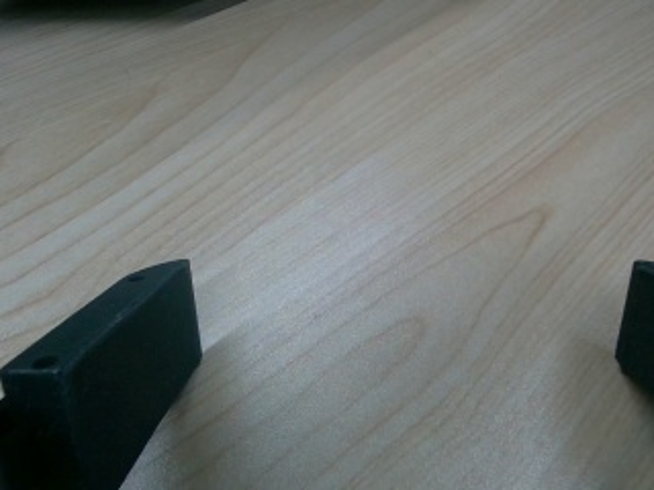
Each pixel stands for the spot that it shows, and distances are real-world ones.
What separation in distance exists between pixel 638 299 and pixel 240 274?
0.226 feet

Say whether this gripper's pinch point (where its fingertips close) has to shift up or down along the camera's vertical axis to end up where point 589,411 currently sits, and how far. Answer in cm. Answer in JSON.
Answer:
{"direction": "down", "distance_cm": 1.9}

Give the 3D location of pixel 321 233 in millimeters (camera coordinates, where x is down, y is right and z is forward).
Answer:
(-2, -1, 93)

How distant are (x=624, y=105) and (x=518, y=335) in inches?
3.24

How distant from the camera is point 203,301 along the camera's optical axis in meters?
0.085

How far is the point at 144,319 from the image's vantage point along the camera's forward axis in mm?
61

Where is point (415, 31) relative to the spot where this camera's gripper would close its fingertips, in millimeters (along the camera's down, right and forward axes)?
(-77, 9, 30)

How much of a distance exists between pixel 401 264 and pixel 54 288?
0.218 ft

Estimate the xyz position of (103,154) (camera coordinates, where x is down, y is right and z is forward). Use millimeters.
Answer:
(-22, -53, 112)

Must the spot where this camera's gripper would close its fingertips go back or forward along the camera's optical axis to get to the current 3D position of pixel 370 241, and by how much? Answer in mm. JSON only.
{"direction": "back", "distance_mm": 21}

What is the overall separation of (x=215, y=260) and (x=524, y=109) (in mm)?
89

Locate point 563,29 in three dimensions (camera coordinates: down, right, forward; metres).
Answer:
(-0.072, 0.079, 0.140)

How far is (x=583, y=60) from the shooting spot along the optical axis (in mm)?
129

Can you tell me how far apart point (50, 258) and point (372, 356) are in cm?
6.7

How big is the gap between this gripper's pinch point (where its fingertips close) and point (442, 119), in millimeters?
42

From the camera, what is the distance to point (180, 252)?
0.303ft

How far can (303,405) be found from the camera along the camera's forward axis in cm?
7.2

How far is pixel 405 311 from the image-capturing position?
8.1cm

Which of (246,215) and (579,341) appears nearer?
(579,341)

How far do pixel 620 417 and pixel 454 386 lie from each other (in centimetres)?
2.6

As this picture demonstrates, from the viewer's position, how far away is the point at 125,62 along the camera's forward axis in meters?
0.136

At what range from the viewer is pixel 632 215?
9.1cm

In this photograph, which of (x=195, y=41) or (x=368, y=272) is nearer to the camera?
(x=368, y=272)

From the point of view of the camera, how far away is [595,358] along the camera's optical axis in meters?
0.072

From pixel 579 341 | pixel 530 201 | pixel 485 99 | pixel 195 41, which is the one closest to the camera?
pixel 579 341

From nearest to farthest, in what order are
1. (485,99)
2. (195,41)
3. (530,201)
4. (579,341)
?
(579,341) → (530,201) → (485,99) → (195,41)
